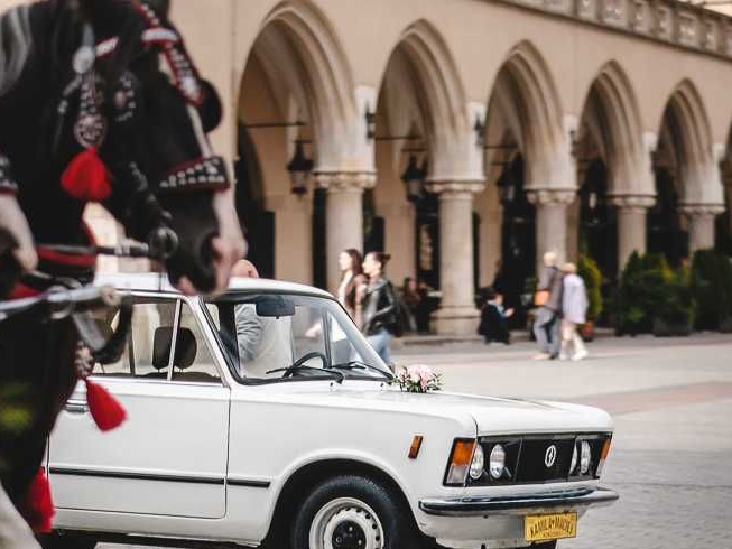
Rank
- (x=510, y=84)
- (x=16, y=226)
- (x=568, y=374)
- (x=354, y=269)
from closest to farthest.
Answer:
(x=16, y=226)
(x=354, y=269)
(x=568, y=374)
(x=510, y=84)

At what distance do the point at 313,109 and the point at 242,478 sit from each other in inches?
981

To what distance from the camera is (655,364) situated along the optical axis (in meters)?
29.2

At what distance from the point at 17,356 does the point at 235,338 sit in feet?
15.7

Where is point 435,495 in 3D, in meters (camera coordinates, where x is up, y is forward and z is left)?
(-0.94, 8.65, -0.30)

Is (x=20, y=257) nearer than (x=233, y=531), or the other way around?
(x=20, y=257)

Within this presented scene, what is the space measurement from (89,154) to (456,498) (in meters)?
4.19

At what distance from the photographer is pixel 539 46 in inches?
1535

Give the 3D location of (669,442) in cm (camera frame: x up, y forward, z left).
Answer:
(-140, 1692, -254)

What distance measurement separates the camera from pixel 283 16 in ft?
105

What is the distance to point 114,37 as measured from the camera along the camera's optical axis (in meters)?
4.79

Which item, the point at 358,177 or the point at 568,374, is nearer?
the point at 568,374

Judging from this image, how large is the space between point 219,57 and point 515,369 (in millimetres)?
6603

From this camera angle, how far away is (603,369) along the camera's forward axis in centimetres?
2790

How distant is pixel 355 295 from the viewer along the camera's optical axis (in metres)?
20.5

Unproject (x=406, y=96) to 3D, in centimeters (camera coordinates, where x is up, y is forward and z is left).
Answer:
(361, 4139, -82)

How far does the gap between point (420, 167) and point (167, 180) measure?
126 feet

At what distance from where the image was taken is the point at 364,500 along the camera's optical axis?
29.0ft

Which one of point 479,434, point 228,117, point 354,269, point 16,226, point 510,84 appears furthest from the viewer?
point 510,84

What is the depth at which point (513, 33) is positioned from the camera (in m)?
38.1

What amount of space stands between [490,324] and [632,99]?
8119 millimetres

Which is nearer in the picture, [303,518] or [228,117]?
[303,518]

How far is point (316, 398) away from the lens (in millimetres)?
9007
